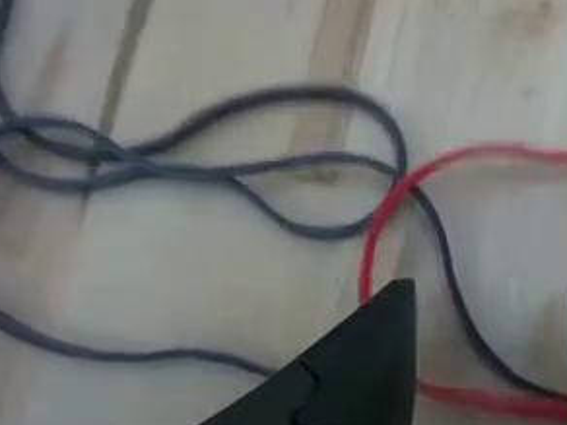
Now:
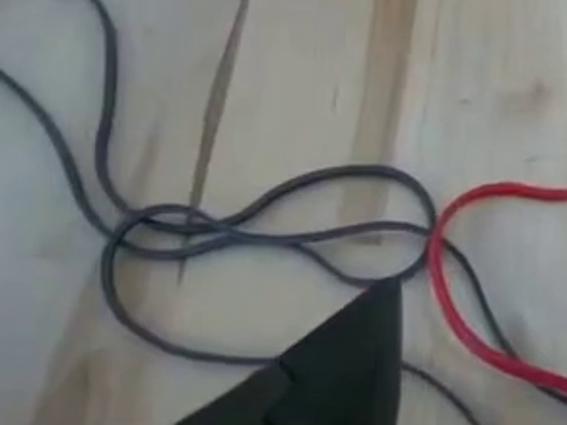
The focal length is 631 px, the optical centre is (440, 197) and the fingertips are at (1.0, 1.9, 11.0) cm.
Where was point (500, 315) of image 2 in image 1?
[469, 285]
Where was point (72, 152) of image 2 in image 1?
out of view
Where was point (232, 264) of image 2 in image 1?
[143, 201]
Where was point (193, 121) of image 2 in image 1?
[112, 21]
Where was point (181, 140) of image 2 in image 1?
[96, 43]
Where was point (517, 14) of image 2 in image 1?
out of view
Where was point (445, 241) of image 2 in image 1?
[417, 190]
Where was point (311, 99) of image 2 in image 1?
[260, 2]
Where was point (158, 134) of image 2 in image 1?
[68, 36]
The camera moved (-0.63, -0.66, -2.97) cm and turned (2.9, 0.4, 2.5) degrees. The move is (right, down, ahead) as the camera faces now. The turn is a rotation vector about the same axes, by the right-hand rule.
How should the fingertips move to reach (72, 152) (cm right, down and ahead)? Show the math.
Match in image 1: out of view, so can't triangulate
Depth ≈ 14.8 cm
Right of the camera = (x − centre x) × depth ÷ focal length = (72 − 440) × 14.8 ÷ 631 = -8.6 cm
Down from the camera = (y − centre y) × depth ÷ focal length = (152 − 197) × 14.8 ÷ 631 = -1.1 cm
Offset = (right, down, depth) − fingertips = (-8.6, -1.1, 14.8) − (1.0, 1.9, 11.0) = (-9.6, -3.0, 3.8) cm
Would closing now pinch that exact spot? no
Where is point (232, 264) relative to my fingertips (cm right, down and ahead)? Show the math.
Match in image 1: (143, 201)
Lens distortion: small
Corrected for the turn = (143, 201) rotated by (-2.9, -0.4, -2.5) degrees = (138, 246)
Disparity in x = 138 − 232 = -94 px
Pixels from centre = 138 − 440 = -302 px
Depth = (focal length × move right − pixels from centre × move ahead) ÷ disparity = (631 × (-0.63) − (-302) × (-2.97)) ÷ (-94) = (-397.53 − 896.94) ÷ (-94) = -1294.47 ÷ (-94) = 13.8 cm
Right of the camera = (x − centre x) × depth ÷ focal length = (232 − 440) × 13.8 ÷ 631 = -4.5 cm
Down from the camera = (y − centre y) × depth ÷ focal length = (264 − 197) × 13.8 ÷ 631 = 1.5 cm
Offset = (right, down, depth) − fingertips = (-4.5, 1.5, 13.8) − (1.0, 1.9, 11.0) = (-5.5, -0.4, 2.8) cm
Would closing now pinch that exact spot? no
